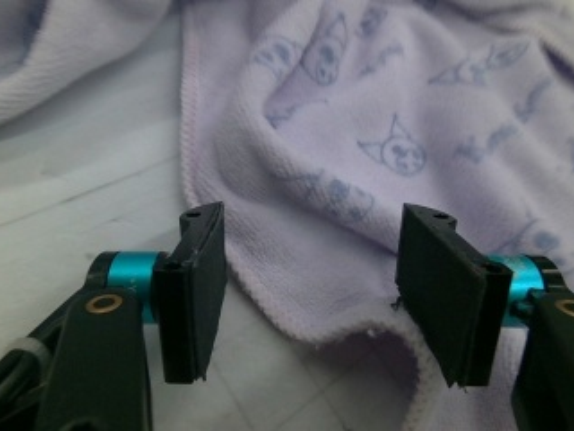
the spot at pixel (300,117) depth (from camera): 13.0 centimeters
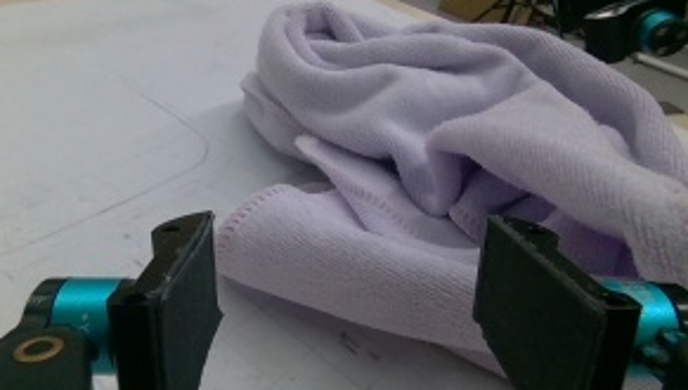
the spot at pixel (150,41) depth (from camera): 35.0 centimeters
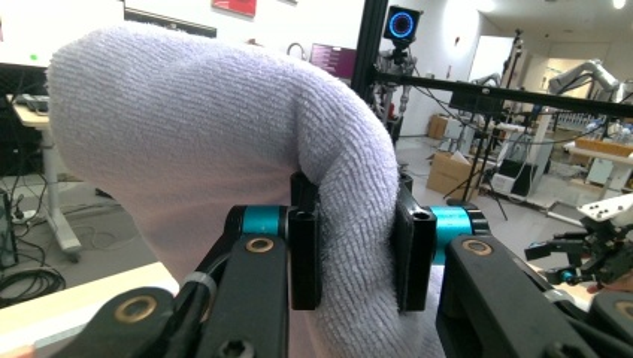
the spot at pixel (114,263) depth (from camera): 149.5 centimeters
